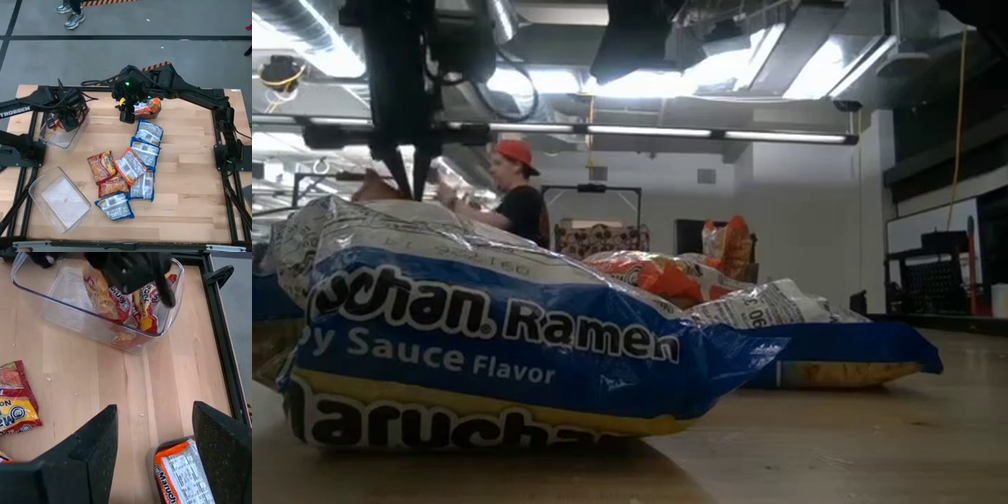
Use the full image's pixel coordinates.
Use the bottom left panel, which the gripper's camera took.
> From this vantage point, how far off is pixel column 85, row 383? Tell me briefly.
Pixel column 85, row 383 sits about 39.3 cm away.
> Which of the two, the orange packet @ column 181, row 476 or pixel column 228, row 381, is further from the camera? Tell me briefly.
Farther: pixel column 228, row 381
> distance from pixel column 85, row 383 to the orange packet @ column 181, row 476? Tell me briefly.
I'd say 20.9 cm.
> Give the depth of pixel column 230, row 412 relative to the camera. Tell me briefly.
It's 41.0 cm away.
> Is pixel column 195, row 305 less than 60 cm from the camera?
Yes
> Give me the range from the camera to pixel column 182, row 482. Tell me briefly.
Close to 29.4 cm.
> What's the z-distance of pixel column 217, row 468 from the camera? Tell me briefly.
I'd say 8.0 cm.
